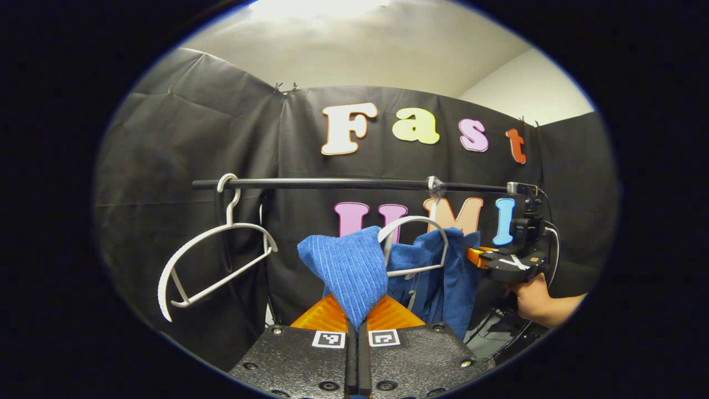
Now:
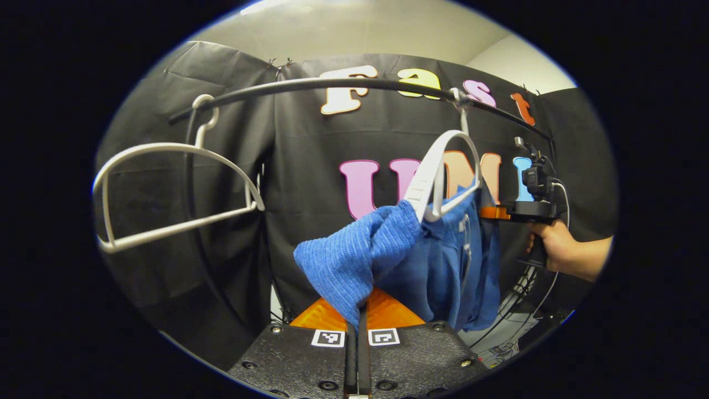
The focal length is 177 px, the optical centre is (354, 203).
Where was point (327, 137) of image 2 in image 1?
[325, 176]
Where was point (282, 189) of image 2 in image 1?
[282, 221]
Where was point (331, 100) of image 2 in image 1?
[331, 139]
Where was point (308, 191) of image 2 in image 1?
[305, 225]
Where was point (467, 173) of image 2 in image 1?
[448, 218]
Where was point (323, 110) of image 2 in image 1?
[323, 150]
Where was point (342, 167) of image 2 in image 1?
[337, 207]
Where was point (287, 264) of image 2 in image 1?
[282, 283]
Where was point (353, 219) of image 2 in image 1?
hidden
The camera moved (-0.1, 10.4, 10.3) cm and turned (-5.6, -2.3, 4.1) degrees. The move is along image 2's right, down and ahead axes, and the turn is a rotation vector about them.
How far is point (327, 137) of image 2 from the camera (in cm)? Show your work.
Same point in image 1: (325, 176)
Lens distortion: too large to triangulate
Depth ≈ 66.4 cm
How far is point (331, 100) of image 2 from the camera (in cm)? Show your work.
Same point in image 1: (331, 139)
Lens distortion: too large to triangulate
Depth ≈ 64.6 cm
